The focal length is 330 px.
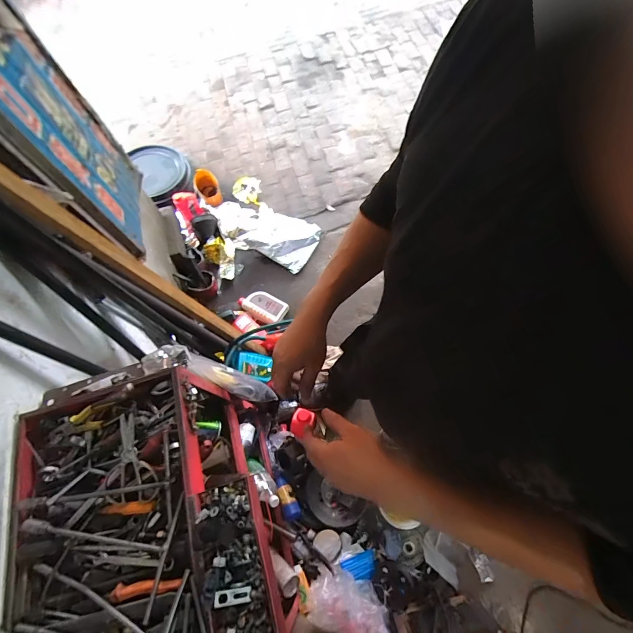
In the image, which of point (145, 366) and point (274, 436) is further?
point (274, 436)

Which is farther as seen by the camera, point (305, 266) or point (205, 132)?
point (205, 132)

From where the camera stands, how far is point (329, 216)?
71.16 inches

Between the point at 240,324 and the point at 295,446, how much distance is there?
0.601 m

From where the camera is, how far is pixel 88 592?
570 mm

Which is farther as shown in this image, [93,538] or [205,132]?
[205,132]

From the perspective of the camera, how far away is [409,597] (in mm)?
1084

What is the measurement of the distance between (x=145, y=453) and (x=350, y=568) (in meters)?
0.894

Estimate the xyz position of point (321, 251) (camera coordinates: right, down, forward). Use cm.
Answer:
(2.8, -34.4, 172.8)

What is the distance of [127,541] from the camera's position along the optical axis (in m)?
0.610

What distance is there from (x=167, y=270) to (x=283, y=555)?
4.192ft

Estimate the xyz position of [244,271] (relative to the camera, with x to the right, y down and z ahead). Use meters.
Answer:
(-0.382, -0.240, 1.722)

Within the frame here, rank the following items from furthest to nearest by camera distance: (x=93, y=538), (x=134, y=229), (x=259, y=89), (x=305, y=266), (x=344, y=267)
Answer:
(x=259, y=89)
(x=305, y=266)
(x=134, y=229)
(x=93, y=538)
(x=344, y=267)

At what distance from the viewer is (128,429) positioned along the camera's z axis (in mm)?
648

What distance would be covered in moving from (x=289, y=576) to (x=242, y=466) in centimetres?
41.7

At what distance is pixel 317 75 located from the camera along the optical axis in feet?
7.856

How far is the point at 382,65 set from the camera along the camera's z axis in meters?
2.339

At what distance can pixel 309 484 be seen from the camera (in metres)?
1.269

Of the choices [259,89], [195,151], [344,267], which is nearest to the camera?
[344,267]

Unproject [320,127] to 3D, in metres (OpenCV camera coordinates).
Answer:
(0.025, -1.242, 2.138)

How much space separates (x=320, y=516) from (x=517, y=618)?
714 millimetres

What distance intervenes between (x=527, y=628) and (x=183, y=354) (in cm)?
139.6

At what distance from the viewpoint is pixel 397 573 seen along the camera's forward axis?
1130 mm
